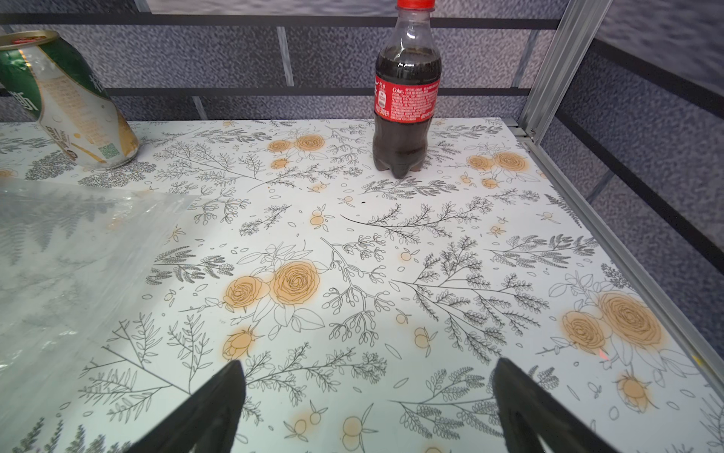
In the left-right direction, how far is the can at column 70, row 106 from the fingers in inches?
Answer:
About 11.6 in to the left.
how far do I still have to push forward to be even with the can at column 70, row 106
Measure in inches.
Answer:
Estimated 8.2 in.
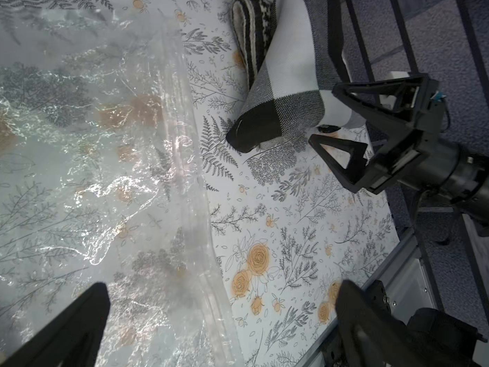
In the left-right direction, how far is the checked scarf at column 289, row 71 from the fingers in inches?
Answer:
About 3.7 in to the right.
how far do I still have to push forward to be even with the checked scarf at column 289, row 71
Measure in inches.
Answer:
Estimated 10.3 in.
